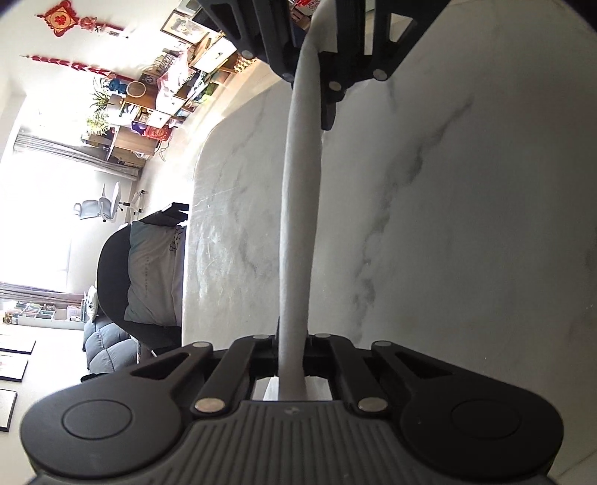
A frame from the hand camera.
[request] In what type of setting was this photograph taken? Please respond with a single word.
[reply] Home
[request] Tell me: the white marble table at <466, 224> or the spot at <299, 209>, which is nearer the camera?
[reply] the spot at <299, 209>
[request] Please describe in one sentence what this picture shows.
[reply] Two black grippers hold a long, white, fabric-like strip taut in front of a pale marble-patterned surface, with a sideways view of a bright furnished room in the background.
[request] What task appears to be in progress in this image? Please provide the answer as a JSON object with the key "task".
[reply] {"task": "holding a long white strip of soft material stretched between two grippers"}
